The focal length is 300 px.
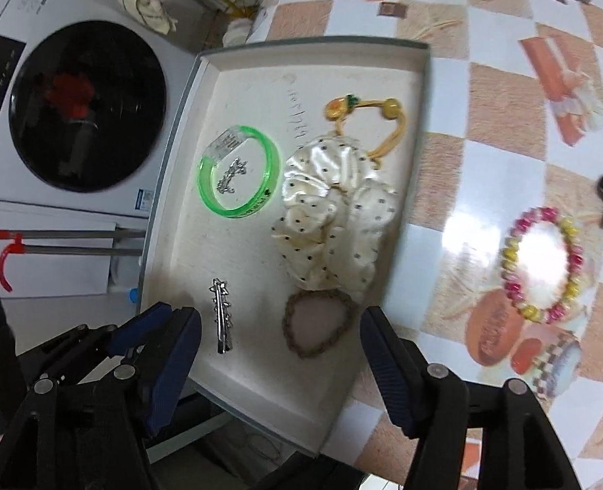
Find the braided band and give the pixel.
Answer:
(319, 323)

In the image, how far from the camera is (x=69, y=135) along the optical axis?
21.60 inches

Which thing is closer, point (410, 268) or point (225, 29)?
point (410, 268)

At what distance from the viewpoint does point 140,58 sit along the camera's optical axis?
2.130 feet

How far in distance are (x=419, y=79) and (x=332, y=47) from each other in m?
0.069

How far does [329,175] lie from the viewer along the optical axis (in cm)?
18.8

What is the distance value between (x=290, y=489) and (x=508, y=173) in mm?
375

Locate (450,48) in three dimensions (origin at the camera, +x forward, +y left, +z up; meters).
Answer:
(0.173, -0.119, 0.149)

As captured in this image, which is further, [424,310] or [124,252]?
[124,252]

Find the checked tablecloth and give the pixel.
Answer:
[506,52]

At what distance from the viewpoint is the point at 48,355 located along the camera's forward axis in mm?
139

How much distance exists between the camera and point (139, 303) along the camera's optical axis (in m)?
0.259

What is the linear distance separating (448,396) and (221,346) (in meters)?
0.206

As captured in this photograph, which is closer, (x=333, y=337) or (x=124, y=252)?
(x=333, y=337)

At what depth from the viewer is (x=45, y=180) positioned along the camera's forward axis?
1.741ft

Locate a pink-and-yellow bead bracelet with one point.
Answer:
(542, 262)

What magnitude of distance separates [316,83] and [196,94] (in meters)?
0.118

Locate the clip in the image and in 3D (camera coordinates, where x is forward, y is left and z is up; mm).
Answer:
(222, 316), at (243, 66, -61)

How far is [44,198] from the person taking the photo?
550mm

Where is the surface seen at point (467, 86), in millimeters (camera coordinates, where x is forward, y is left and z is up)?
(170, -123, 113)

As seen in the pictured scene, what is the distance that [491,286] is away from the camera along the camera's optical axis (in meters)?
0.165
